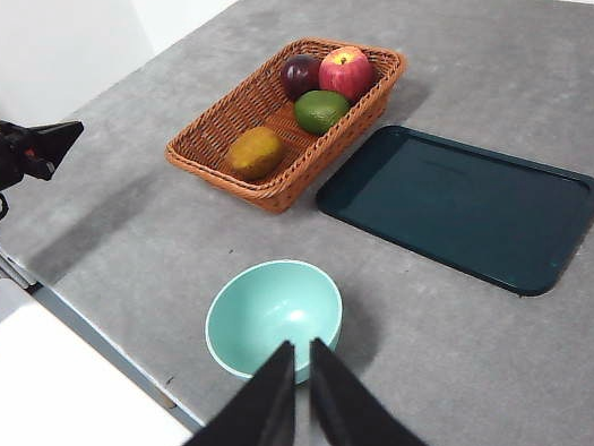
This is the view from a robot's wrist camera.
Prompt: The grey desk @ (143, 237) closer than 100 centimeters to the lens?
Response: yep

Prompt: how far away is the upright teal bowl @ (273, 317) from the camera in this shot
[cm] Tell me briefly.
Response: About 48.2 centimeters.

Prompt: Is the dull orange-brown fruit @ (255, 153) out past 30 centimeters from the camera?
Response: yep

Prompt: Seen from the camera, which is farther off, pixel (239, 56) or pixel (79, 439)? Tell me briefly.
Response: Looks like pixel (239, 56).

